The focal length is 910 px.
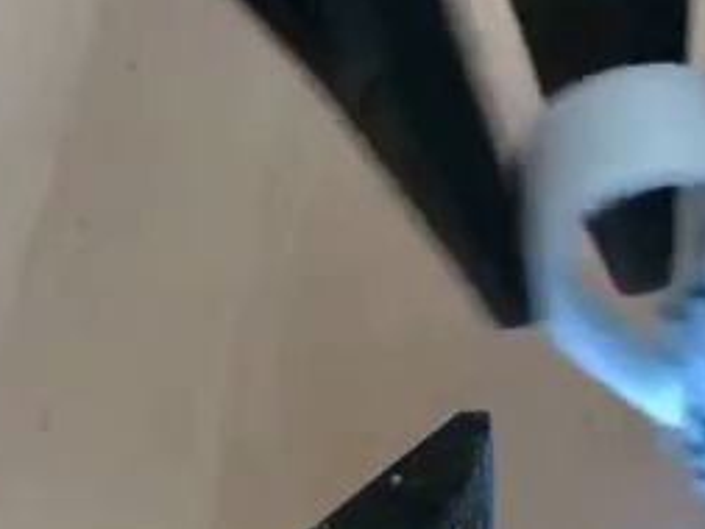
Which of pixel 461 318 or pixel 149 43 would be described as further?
pixel 149 43

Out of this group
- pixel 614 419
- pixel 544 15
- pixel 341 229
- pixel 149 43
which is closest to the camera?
pixel 544 15

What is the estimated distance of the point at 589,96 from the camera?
0.107 metres

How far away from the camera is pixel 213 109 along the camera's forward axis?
0.762 ft

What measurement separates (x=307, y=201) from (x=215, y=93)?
1.59 inches

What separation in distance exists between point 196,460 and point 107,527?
1.9cm

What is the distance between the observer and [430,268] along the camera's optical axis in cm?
20.4

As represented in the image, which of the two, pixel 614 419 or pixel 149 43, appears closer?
pixel 614 419

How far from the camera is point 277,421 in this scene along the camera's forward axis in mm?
185

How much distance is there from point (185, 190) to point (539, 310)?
12.2 centimetres

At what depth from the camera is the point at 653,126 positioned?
0.334 feet

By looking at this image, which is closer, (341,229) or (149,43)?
(341,229)

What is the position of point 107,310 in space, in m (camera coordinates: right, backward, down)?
(-0.049, -0.201, 0.010)

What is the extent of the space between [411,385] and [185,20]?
0.120 meters

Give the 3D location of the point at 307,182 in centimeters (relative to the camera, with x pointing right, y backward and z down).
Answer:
(-0.9, -21.9, -1.9)

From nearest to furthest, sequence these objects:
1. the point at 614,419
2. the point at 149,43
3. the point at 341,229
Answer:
the point at 614,419
the point at 341,229
the point at 149,43

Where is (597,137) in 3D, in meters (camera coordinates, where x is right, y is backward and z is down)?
(0.028, -0.103, -0.015)

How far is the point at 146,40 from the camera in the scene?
24.6 centimetres

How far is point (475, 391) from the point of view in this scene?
0.611 ft

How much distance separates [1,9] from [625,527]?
19.9 cm

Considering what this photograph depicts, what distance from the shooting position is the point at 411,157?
0.348 feet

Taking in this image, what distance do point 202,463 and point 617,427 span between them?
0.082 m

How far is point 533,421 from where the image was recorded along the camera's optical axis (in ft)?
0.596
